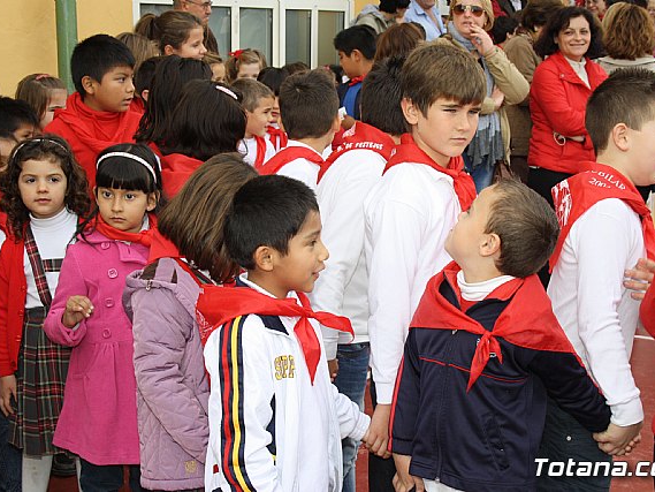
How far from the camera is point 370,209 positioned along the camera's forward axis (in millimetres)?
2989

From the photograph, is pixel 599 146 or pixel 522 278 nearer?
pixel 522 278

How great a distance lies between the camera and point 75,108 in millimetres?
4516

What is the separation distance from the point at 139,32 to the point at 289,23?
340 centimetres

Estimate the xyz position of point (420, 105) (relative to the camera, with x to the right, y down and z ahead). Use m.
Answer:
(0.30, -0.46, 3.04)

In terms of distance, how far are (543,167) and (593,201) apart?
146 inches

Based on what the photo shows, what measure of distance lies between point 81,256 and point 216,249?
26.8 inches

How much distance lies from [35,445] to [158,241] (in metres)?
1.15

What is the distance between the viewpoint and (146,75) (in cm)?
503

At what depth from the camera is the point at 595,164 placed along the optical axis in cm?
295

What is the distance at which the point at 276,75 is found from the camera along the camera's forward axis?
6298mm

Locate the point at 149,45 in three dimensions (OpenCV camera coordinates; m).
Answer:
(-1.02, -1.14, 5.34)

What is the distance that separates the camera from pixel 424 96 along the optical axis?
3012 mm

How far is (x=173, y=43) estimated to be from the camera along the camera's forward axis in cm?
543

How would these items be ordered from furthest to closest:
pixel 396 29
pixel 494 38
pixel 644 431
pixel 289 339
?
pixel 494 38
pixel 396 29
pixel 644 431
pixel 289 339

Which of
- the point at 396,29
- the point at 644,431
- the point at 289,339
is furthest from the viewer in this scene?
the point at 396,29

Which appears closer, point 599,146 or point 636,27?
point 599,146

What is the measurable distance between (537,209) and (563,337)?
356mm

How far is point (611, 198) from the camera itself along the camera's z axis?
2809mm

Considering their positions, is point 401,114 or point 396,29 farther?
point 396,29

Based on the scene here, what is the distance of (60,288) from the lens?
10.5ft

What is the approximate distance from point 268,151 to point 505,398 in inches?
112

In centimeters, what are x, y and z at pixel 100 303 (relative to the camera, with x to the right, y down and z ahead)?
(-77, 20, 319)
